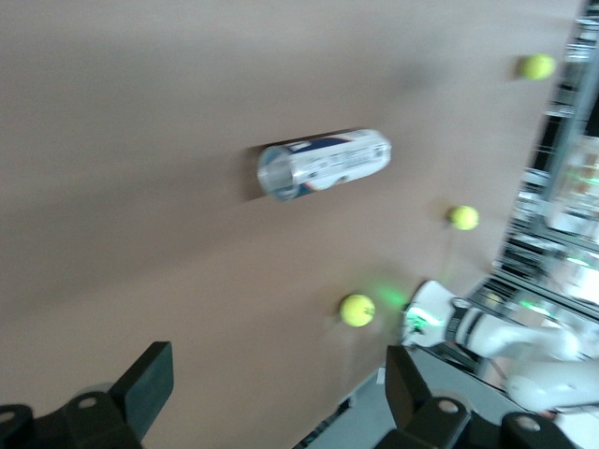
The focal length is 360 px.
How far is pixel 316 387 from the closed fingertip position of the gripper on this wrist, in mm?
751

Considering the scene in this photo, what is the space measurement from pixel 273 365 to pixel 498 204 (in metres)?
1.044

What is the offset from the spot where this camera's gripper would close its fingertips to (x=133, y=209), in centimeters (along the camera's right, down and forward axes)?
(-17.7, -8.4, 23.6)

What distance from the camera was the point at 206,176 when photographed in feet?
1.473

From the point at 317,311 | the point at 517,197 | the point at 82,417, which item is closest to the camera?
the point at 82,417

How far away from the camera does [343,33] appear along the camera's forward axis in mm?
519

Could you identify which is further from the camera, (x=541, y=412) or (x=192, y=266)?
(x=541, y=412)

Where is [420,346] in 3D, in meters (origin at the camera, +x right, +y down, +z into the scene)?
(0.366, 0.365, 1.117)

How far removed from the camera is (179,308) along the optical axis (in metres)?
0.492

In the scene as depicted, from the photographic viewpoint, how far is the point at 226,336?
57.6 centimetres

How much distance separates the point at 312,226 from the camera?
2.051 feet

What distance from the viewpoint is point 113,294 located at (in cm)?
42.0

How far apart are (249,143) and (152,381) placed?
385 mm

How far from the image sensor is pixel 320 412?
0.908 meters

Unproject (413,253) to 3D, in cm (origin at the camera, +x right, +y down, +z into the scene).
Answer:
(28.9, 6.4, 94.7)

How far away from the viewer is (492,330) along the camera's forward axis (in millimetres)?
933

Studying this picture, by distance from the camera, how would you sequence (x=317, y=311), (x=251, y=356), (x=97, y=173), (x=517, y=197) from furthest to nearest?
(x=517, y=197) > (x=317, y=311) > (x=251, y=356) > (x=97, y=173)

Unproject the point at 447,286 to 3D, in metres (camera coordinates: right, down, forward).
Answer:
(0.501, 0.201, 1.246)

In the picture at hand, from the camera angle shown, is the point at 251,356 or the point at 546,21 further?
the point at 546,21

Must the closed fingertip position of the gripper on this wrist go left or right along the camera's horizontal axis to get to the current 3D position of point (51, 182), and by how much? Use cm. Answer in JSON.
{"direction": "left", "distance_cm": 22.6}

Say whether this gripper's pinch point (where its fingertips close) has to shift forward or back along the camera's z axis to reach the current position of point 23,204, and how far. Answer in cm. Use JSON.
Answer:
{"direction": "forward", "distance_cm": 16.5}

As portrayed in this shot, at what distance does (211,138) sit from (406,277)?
2.315 feet

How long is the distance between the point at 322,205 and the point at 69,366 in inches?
16.49

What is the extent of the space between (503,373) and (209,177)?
33.61 inches

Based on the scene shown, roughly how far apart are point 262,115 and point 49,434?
428 millimetres

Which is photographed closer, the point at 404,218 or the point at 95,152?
the point at 95,152

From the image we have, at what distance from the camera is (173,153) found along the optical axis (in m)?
0.410
